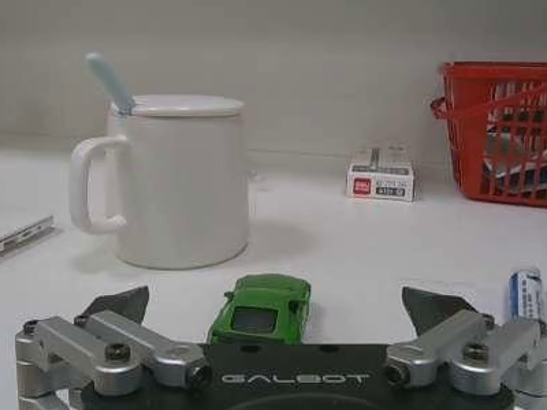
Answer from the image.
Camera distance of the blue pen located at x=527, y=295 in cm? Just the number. 26.6
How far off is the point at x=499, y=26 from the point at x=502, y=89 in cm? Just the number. 16.1
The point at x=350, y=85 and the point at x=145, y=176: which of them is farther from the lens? point at x=350, y=85
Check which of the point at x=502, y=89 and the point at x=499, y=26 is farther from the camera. point at x=499, y=26
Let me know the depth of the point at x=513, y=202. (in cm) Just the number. 46.9
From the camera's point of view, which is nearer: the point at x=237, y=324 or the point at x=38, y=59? point at x=237, y=324
